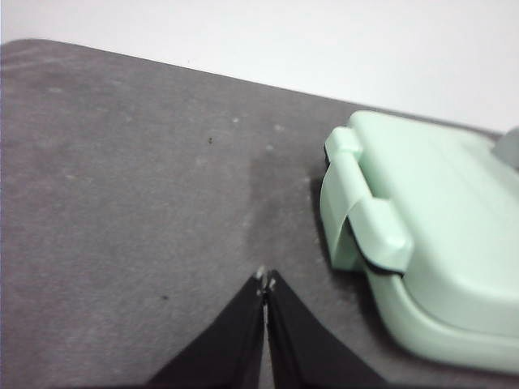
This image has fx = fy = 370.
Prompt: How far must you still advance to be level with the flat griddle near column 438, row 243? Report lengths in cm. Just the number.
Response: 9.5

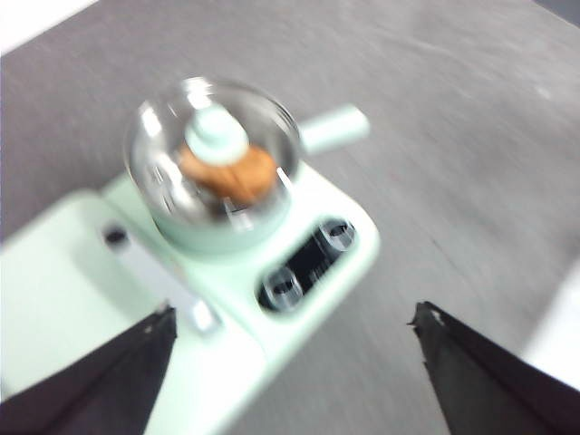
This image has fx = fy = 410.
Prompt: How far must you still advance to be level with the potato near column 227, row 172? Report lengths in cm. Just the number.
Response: 24.5

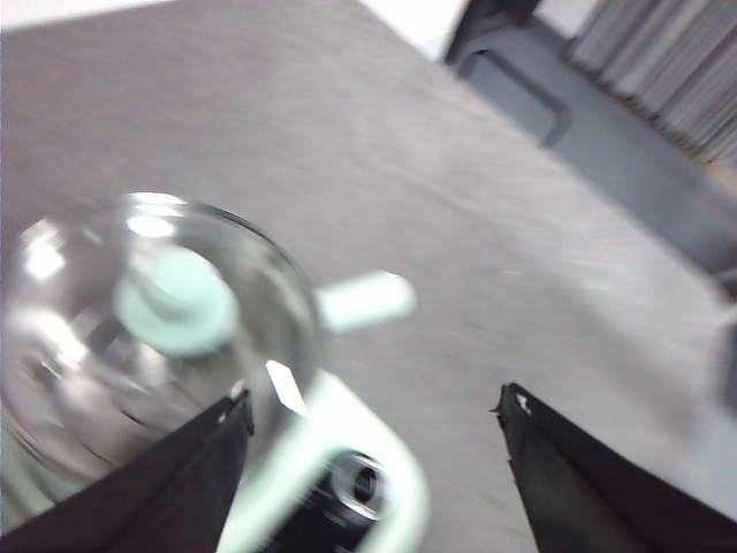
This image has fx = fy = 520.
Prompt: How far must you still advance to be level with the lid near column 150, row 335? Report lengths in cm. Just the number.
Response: 11.1

